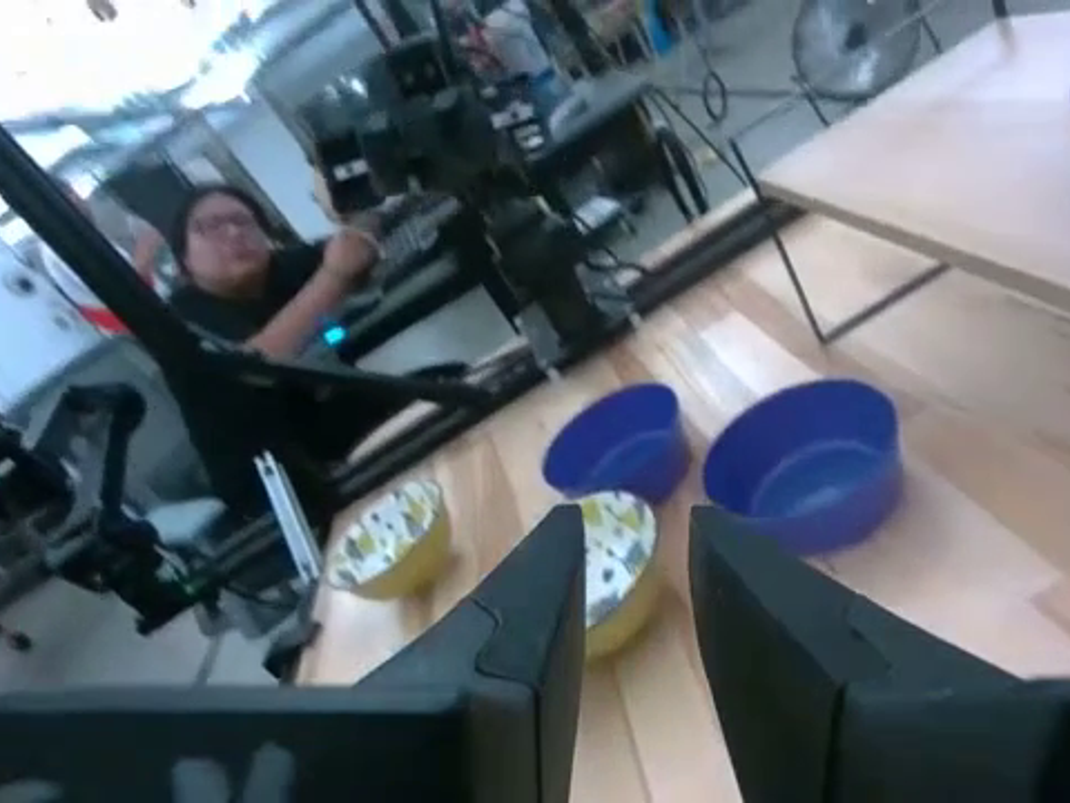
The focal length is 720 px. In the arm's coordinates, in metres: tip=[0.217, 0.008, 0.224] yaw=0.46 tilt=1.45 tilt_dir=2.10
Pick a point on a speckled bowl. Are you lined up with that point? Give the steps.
Speckled bowl: at (620, 525)
Going straight down, the gripper lands: below the image
Error right in the image ≈ -0.089 m
Error up in the image ≈ 0.294 m
Image right, in the arm's axes = (cos(yaw), sin(yaw)) = (cos(0.46), sin(0.46)) = (0.896, 0.444)
Image up, in the arm's axes = (-sin(yaw), cos(yaw)) = (-0.444, 0.896)
Move = error right × image right + error up × image up = -0.089 × (0.896, 0.444) + 0.294 × (-0.444, 0.896) = (-0.210, 0.224) m
New position = tip + move = (0.217, 0.008) + (-0.210, 0.224) = (0.007, 0.232) m
Length of the move = √((-0.210)² + 0.224²) = 0.307 m
Lined up (within 0.02 m)? 0.307 ≥ 0.02, so no
